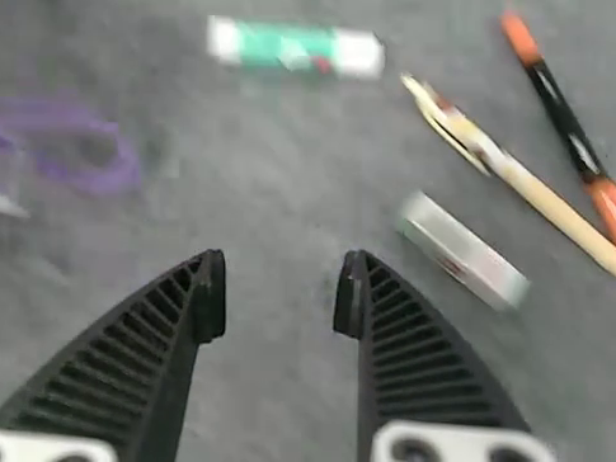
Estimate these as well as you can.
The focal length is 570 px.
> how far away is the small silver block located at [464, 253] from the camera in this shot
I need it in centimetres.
Around 25.4 cm.
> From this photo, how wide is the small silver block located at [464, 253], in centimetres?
2.3 cm, roughly.
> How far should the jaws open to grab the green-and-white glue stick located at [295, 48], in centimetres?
2.2 cm or so.
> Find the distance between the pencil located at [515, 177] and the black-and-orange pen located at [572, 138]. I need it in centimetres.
Somewhere around 3.7 cm.
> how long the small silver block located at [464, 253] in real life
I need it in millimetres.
70 mm.
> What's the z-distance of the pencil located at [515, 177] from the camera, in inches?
10.7 in.
